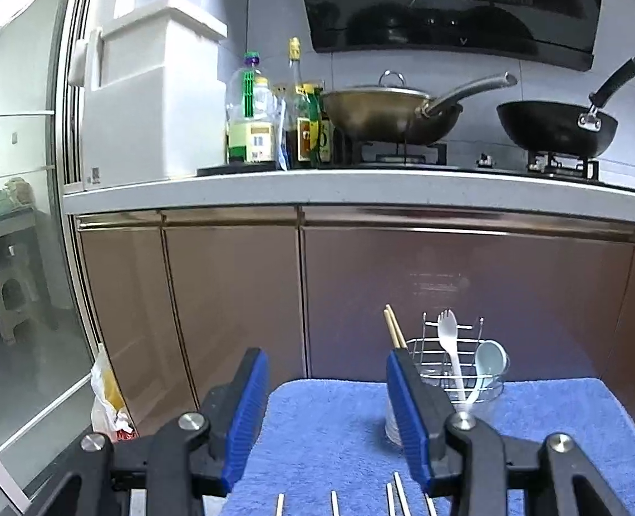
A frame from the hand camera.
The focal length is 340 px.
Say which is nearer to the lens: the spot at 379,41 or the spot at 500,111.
The spot at 500,111 is closest.
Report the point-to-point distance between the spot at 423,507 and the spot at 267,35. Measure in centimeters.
It's about 123.9 centimeters.
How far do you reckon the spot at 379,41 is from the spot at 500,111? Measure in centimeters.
approx 41.6 centimeters
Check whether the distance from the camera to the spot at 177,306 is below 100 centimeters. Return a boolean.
true
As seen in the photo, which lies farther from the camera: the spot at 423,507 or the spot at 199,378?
The more distant is the spot at 199,378.
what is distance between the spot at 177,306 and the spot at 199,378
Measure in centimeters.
It comes to 16.1 centimeters.
